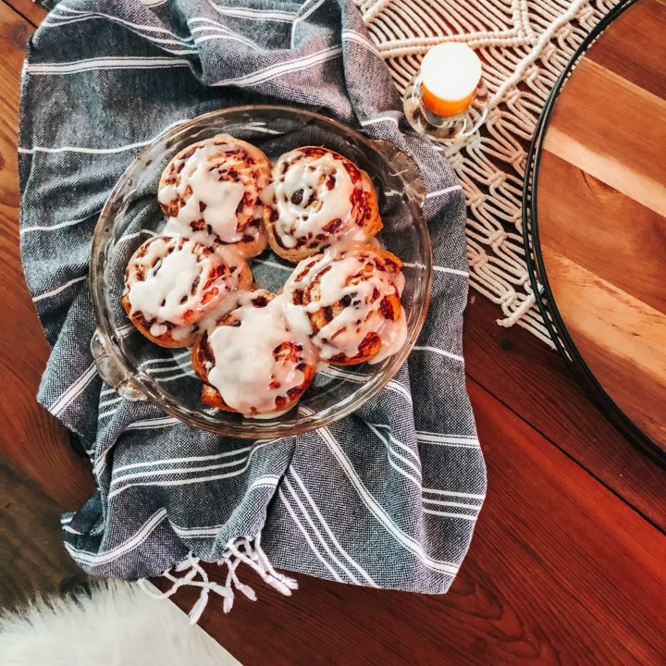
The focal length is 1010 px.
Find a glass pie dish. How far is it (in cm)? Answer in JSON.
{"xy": [267, 269], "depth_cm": 74.0}
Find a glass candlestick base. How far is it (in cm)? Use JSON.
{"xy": [445, 122], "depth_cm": 75.0}
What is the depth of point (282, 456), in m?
0.71
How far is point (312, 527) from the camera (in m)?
0.71
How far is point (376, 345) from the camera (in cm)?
69.4
